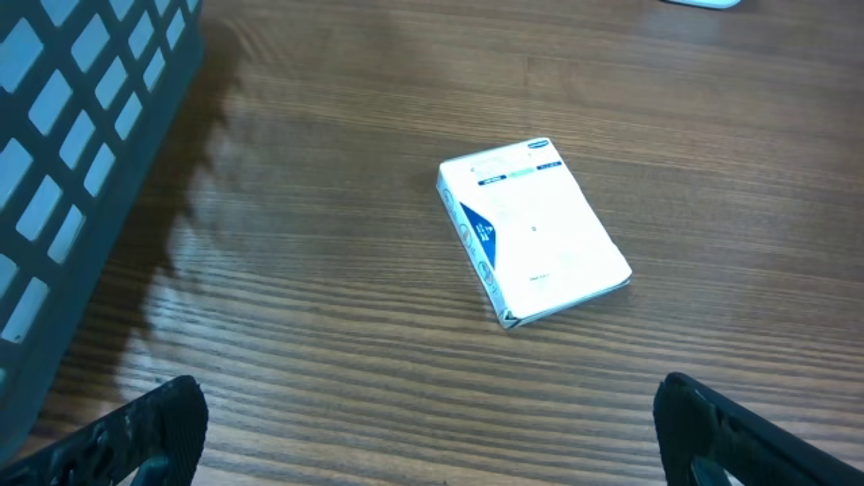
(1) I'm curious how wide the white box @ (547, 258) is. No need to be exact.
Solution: 8 centimetres
